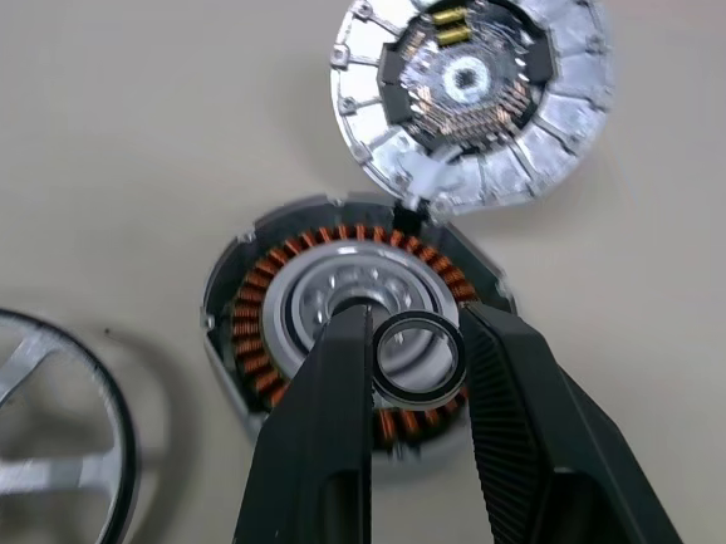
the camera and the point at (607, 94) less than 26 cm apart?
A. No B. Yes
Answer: B. Yes
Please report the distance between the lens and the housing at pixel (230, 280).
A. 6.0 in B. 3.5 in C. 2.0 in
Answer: A. 6.0 in
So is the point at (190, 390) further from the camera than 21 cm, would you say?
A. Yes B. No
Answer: B. No
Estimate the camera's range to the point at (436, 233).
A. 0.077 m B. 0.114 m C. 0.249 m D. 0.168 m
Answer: D. 0.168 m
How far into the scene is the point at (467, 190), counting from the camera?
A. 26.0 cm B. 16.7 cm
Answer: B. 16.7 cm
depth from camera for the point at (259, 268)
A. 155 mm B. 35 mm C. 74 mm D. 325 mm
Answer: A. 155 mm
